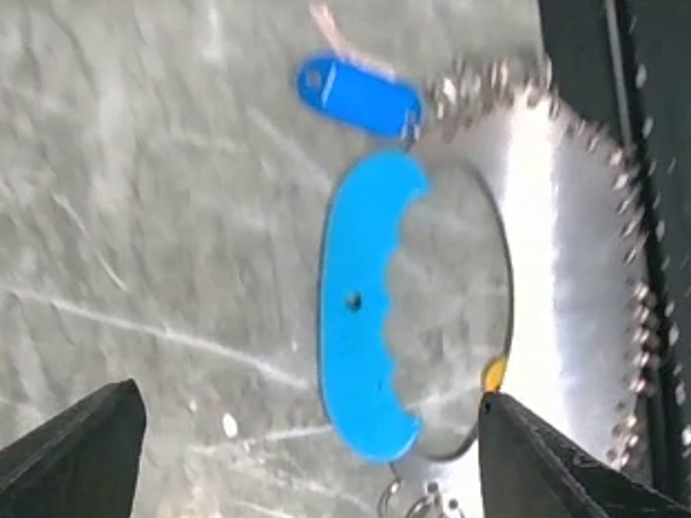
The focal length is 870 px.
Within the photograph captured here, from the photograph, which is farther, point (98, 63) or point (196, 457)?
point (98, 63)

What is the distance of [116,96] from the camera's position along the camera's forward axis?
1.113 ft

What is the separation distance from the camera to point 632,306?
0.337 meters

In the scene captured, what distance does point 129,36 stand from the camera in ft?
1.125

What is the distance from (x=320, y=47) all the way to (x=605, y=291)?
0.483 feet

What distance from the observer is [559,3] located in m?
0.356

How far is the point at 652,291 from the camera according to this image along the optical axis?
342 mm

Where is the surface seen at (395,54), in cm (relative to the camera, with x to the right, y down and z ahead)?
(2.0, -8.1, 34.8)

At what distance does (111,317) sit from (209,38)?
0.115 meters

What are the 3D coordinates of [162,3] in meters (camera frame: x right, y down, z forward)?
(-0.072, -0.100, 0.346)

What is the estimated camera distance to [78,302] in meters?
0.327

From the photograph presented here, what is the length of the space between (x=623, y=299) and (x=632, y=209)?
0.036 metres

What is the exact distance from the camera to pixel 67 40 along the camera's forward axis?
1.120ft

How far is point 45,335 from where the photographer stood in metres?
0.324

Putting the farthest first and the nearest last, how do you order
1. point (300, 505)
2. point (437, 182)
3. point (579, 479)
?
point (437, 182), point (300, 505), point (579, 479)

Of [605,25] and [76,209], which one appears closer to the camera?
[76,209]

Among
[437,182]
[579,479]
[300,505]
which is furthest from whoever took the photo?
[437,182]

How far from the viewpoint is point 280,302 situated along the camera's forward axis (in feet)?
1.084

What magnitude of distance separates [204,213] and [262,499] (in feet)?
0.362

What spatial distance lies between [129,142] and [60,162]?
0.089ft

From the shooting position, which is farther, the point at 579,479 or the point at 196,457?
the point at 196,457

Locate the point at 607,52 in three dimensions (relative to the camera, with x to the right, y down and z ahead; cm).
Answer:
(10.6, -8.3, 35.4)

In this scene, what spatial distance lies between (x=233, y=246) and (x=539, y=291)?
0.391 feet
